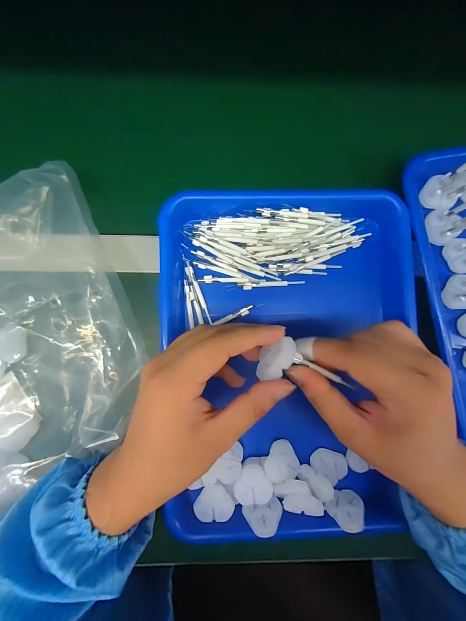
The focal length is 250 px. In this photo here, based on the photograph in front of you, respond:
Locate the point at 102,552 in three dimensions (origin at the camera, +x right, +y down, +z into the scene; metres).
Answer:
(-0.090, 0.168, 0.176)

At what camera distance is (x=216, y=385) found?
22.2 cm

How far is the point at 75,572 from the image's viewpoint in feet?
0.527

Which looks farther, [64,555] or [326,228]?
[326,228]

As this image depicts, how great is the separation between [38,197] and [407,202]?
37.1cm

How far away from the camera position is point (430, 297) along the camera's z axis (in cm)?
25.5

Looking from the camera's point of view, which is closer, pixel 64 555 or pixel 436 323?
pixel 64 555

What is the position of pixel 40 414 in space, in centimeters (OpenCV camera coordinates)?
(-19.7, 10.6, 25.9)

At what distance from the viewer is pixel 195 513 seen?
240mm

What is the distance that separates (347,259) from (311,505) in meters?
0.248

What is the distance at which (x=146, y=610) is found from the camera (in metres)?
0.215

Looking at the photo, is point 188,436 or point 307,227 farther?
point 307,227

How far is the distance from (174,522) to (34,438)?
0.163 m

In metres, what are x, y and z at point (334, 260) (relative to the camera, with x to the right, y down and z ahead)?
(0.108, -0.053, 0.271)

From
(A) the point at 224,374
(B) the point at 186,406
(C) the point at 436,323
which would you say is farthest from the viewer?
(C) the point at 436,323

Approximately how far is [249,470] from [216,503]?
0.042 meters

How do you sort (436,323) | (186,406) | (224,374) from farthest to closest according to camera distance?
(436,323)
(224,374)
(186,406)

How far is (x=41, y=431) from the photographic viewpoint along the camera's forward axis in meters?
0.258

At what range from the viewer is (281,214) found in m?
0.256

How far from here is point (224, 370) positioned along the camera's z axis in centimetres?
22.6

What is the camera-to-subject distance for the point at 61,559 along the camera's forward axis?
0.162 meters

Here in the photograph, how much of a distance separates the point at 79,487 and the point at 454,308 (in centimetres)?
38.3

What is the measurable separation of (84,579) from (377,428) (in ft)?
0.697
